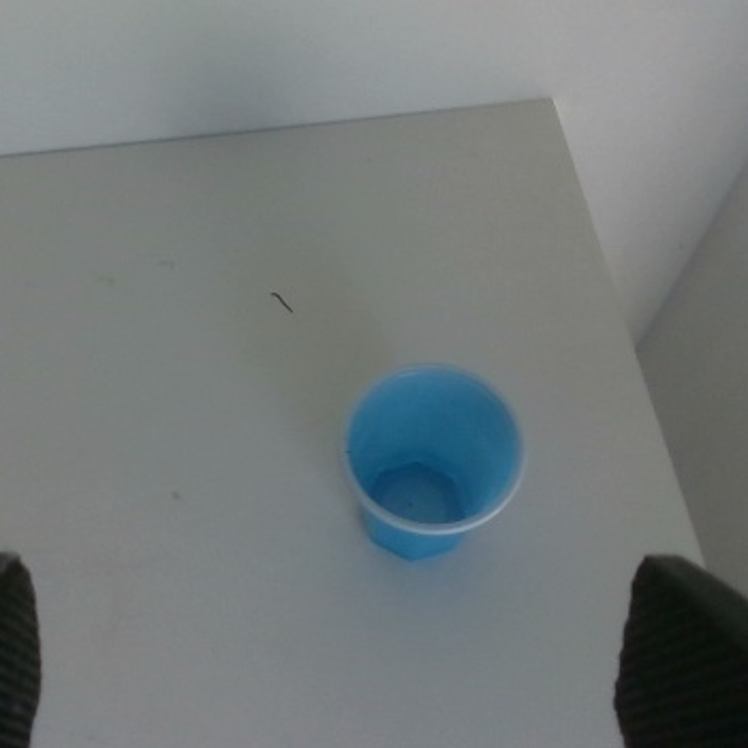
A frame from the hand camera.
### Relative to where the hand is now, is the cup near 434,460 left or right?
Right.

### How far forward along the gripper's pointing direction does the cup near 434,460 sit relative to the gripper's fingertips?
Around 29.9 centimeters.

